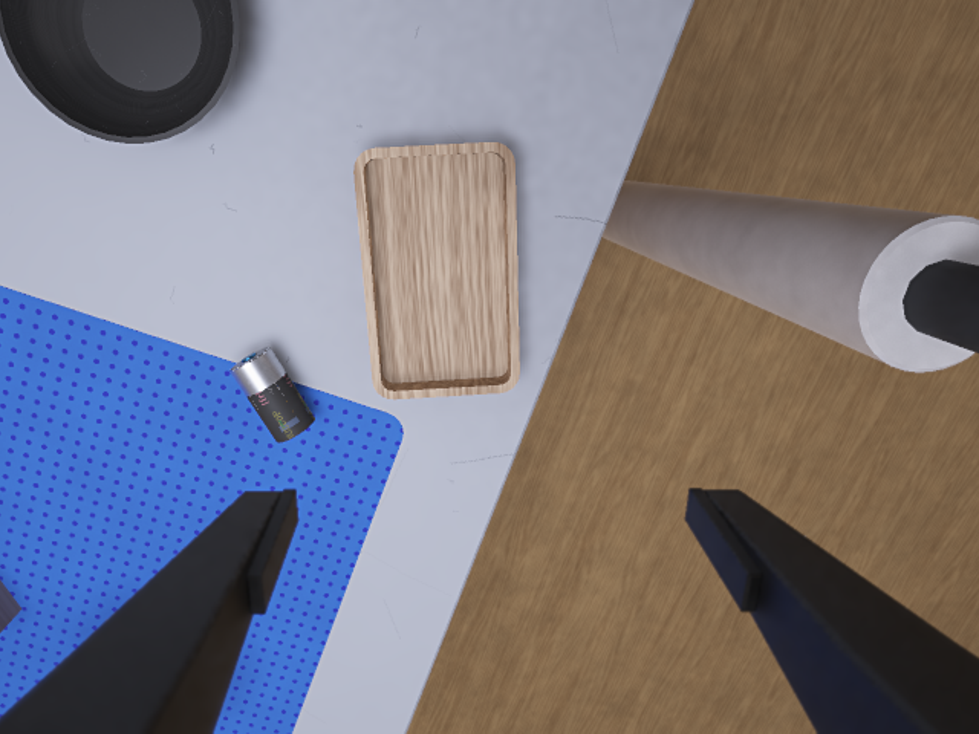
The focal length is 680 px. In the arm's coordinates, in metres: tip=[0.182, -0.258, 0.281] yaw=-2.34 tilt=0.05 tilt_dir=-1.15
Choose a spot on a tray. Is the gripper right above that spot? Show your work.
Tray: at (439, 268)
Where the gripper would land: (449, 275)
Gap right in the picture ≈ -0.006 m
Gap up in the picture ≈ 0.003 m
Picture right, in the arm's axes = (cos(yaw), sin(yaw)) = (cos(-2.34), sin(-2.34)) = (-0.696, -0.718)
Picture up, in the arm's axes = (-sin(yaw), cos(yaw)) = (0.718, -0.696)
Move = gap right × picture right + gap up × picture up = -0.006 × (-0.696, -0.718) + 0.003 × (0.718, -0.696) = (0.006, 0.002) m
New position = tip + move = (0.182, -0.258) + (0.006, 0.002) = (0.188, -0.256) m
Distance to move = √(0.006² + 0.002²) = 0.006 m
Lined up (within 0.02 m)? 0.006 < 0.02, so yes
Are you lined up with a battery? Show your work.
Battery: at (273, 395)
Where the gripper would land: (449, 275)
Gap right in the picture ≈ -0.099 m
Gap up in the picture ≈ -0.064 m
Picture right, in the arm's axes = (cos(yaw), sin(yaw)) = (cos(-2.34), sin(-2.34)) = (-0.696, -0.718)
Picture up, in the arm's axes = (-sin(yaw), cos(yaw)) = (0.718, -0.696)
Move = gap right × picture right + gap up × picture up = -0.099 × (-0.696, -0.718) + (-0.064) × (0.718, -0.696) = (0.023, 0.116) m
New position = tip + move = (0.182, -0.258) + (0.023, 0.116) = (0.205, -0.142) m
Distance to move = √(0.023² + 0.116²) = 0.118 m
Lined up (within 0.02 m)? 0.118 ≥ 0.02, so no
